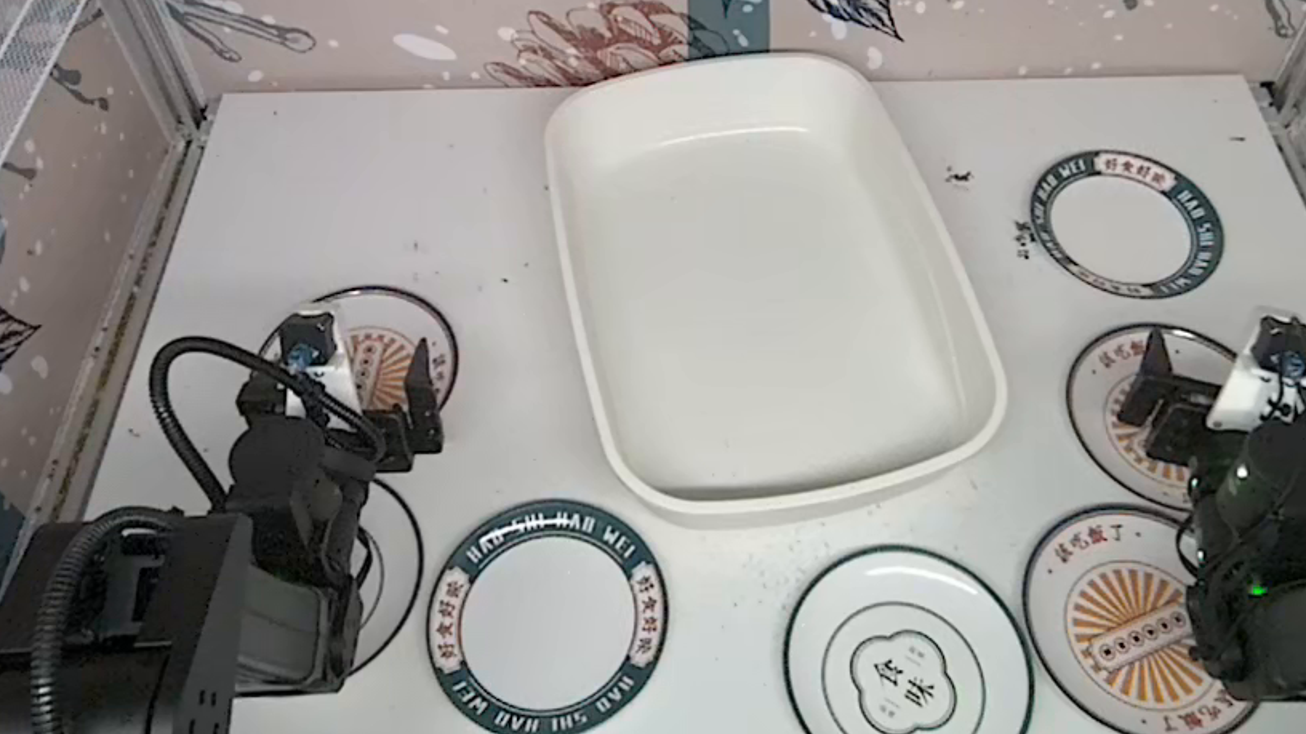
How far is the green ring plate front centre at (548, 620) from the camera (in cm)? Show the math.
Opposite edges: (441, 676), (655, 563)
Actual span: about 17.5 cm
Apparent span = sqrt((655 - 441)^2 + (676 - 563)^2) = 242 px
Focal length: about 1160 px
Depth = focal length * actual span / apparent span = 1160 * 17.5 / 242 = 83.9 cm
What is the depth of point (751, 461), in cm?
95.3
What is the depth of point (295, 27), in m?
1.21
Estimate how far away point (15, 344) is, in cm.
98.5
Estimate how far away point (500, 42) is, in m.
1.23
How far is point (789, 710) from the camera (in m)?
0.83
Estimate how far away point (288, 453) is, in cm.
71.9
